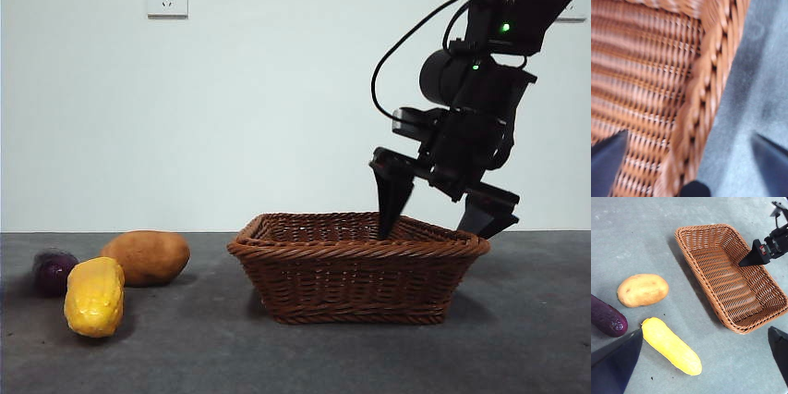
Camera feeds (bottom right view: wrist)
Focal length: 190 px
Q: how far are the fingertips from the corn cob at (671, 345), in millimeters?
Estimated at 207 millimetres.

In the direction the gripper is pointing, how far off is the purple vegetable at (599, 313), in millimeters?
164 millimetres forward.

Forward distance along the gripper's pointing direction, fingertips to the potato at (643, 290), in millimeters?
212 millimetres along the approach axis.

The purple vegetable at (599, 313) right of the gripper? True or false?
False

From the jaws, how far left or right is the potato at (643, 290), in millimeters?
116 millimetres to the left, more or less.

